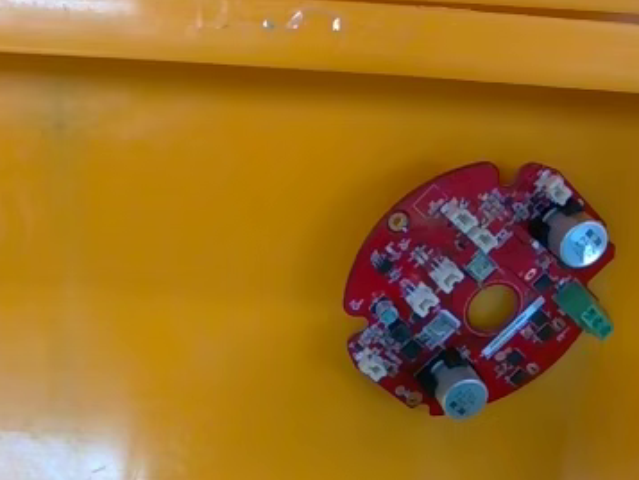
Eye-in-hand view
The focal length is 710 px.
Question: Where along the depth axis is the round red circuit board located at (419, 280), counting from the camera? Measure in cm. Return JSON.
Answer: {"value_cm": 22.8}

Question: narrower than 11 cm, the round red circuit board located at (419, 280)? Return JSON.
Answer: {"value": true}

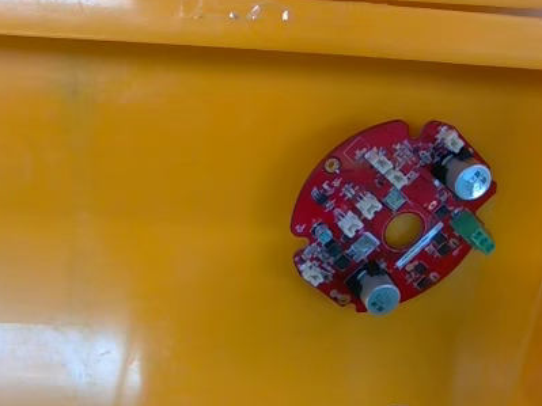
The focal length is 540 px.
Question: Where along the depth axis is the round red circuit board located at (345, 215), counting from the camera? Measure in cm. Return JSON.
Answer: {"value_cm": 22.7}

